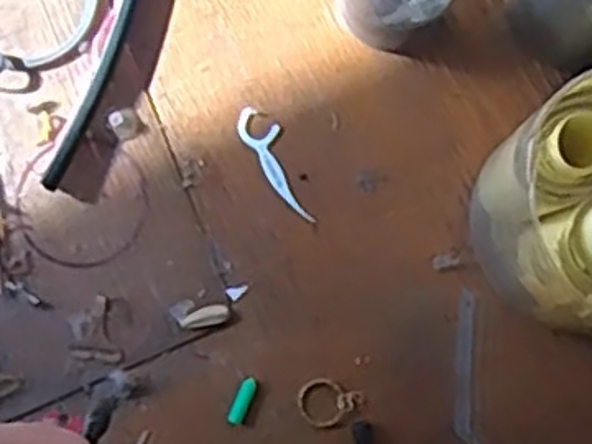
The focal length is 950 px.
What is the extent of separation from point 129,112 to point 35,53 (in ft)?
0.22

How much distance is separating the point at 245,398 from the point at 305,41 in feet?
0.67

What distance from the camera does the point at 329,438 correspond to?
52.3 cm

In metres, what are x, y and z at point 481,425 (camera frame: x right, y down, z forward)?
(0.099, 0.109, 0.523)

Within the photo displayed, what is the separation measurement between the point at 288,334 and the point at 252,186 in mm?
85

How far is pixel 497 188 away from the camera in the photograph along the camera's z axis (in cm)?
53.3

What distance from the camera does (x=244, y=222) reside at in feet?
1.77

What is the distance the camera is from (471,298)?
533mm

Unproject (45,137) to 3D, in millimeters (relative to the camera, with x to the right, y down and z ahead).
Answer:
(-143, -48, 539)

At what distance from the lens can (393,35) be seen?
542 mm

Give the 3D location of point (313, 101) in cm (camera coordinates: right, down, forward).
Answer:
(1.0, -7.0, 54.4)

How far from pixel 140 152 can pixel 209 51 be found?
0.07 metres

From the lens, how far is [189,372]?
0.53 m

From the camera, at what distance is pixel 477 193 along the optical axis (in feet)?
1.76

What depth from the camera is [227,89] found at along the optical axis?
21.48 inches

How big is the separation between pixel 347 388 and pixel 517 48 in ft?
0.71

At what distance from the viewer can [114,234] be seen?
530 millimetres

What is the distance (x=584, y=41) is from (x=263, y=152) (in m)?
0.18
